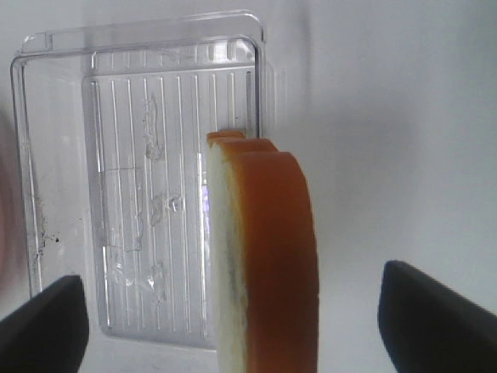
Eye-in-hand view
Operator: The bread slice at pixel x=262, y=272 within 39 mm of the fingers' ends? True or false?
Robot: True.
